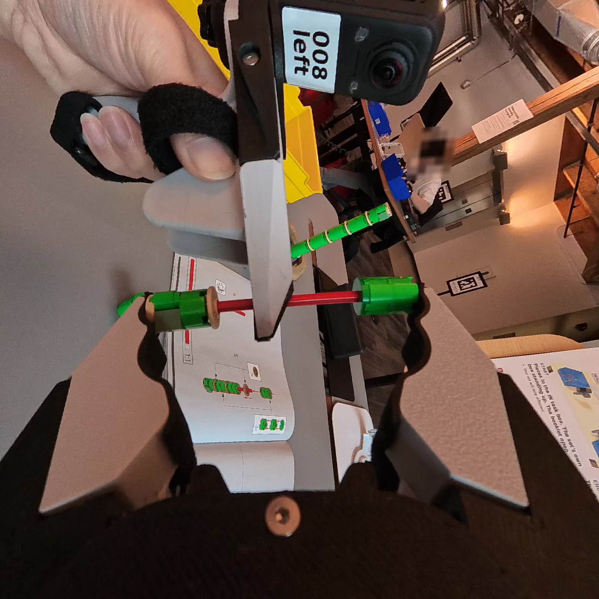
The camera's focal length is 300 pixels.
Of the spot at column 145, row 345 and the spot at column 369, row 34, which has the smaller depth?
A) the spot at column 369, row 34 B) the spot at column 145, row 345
B) the spot at column 145, row 345
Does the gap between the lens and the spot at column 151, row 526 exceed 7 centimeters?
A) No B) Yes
A) No
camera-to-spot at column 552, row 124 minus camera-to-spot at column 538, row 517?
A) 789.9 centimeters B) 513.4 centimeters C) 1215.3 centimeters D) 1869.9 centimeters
B) 513.4 centimeters
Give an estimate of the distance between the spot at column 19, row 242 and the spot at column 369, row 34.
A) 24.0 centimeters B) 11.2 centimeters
A) 24.0 centimeters
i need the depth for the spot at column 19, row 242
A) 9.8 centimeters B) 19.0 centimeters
B) 19.0 centimeters
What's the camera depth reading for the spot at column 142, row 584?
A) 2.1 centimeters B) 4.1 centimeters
B) 4.1 centimeters
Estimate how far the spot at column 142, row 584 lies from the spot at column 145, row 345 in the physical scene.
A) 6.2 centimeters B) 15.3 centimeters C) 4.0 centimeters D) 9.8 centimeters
A) 6.2 centimeters
